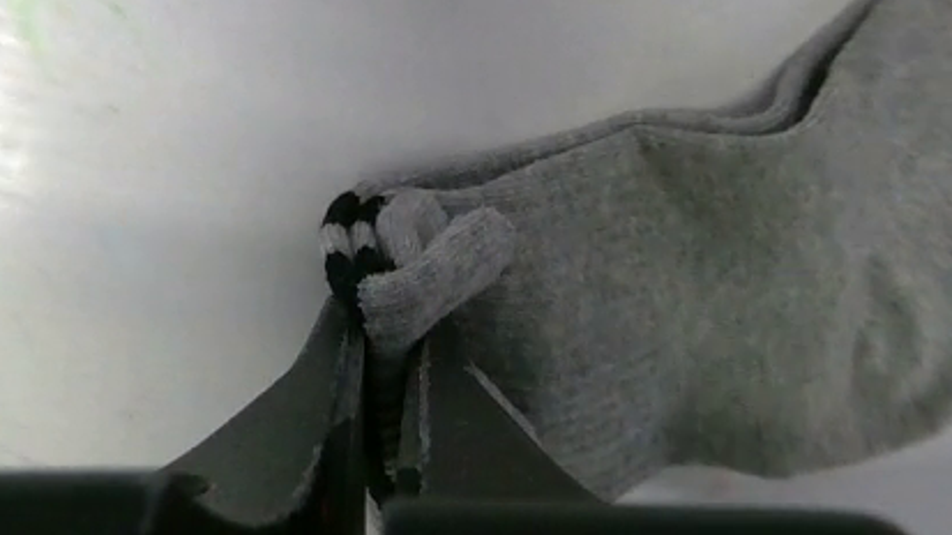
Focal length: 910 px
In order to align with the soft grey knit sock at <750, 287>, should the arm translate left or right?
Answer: Right.
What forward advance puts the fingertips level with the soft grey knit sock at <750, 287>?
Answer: Roughly 2.6 cm.
